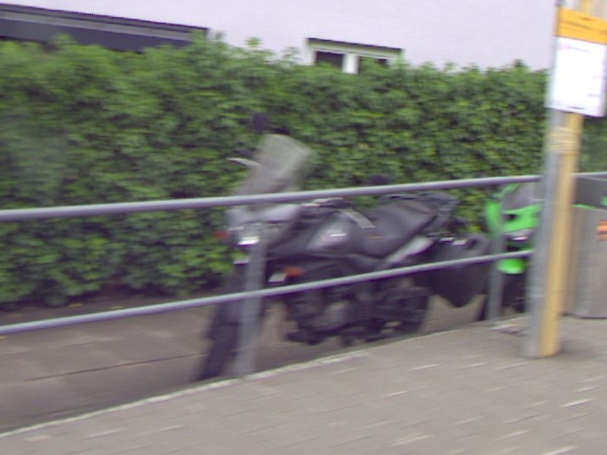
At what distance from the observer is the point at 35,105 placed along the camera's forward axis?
20.0 feet

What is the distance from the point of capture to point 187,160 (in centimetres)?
694

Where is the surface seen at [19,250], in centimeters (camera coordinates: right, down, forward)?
(-201, 17, 619)

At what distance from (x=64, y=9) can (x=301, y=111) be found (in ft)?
10.2

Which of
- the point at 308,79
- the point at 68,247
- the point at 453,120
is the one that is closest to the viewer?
the point at 68,247

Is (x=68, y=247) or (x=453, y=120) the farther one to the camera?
(x=453, y=120)

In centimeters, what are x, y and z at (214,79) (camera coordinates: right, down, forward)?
(-71, -113, 700)

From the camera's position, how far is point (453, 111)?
8.61 metres

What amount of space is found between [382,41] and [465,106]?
5.22 feet

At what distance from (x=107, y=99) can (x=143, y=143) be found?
44cm

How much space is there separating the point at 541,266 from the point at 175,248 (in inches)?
120

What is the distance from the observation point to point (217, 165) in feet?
23.4

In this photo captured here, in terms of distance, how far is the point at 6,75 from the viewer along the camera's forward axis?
5.90m

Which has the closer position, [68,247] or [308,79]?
[68,247]

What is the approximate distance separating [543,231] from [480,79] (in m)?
4.13

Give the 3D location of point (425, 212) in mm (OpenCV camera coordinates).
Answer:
(724, -103, 5698)

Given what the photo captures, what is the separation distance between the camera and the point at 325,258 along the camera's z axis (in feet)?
16.4

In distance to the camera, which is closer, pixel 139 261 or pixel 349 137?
pixel 139 261

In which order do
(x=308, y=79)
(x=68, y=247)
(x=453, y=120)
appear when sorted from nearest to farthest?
(x=68, y=247) → (x=308, y=79) → (x=453, y=120)

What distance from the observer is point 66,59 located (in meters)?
6.23

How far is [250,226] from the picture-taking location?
4225 millimetres

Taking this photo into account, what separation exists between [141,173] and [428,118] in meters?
2.97

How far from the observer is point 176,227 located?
695cm
